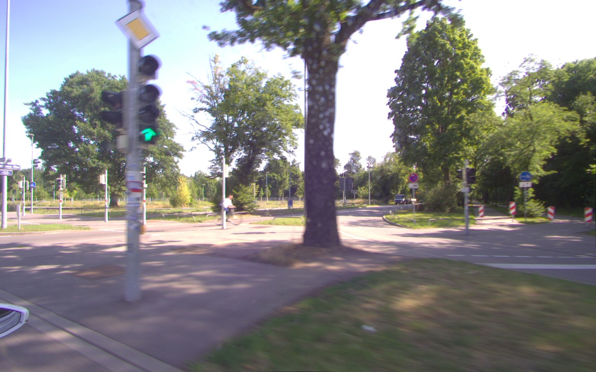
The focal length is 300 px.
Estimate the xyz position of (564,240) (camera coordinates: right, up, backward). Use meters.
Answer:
(10.75, -1.88, -12.33)

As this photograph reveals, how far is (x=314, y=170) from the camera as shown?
25.6 ft

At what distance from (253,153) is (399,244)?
1823cm

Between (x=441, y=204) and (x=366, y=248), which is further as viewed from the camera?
(x=441, y=204)

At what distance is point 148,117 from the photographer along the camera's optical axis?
4207 millimetres

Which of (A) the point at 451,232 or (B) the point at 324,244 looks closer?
(B) the point at 324,244

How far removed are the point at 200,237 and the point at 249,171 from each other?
1667 centimetres

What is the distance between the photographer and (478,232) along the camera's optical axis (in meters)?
15.2

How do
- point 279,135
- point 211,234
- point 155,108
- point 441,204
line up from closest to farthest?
point 155,108
point 211,234
point 279,135
point 441,204

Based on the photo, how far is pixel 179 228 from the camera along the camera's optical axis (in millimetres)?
15734

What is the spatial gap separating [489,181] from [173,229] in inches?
2306

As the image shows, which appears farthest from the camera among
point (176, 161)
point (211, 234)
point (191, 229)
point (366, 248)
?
point (176, 161)

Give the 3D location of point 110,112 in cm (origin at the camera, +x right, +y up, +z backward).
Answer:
(-264, 108, -430)

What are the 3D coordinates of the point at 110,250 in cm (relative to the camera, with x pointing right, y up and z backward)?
(-526, -157, -854)

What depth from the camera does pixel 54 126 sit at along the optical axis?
3969 centimetres

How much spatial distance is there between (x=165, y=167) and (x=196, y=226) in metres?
31.9

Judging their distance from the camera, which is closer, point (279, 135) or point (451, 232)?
point (451, 232)

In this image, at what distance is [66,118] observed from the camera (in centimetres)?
4116

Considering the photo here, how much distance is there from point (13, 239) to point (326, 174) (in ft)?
39.9

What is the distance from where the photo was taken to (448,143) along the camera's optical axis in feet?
97.5

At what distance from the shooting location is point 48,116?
142ft

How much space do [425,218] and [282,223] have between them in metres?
11.9

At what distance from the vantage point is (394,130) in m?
38.2
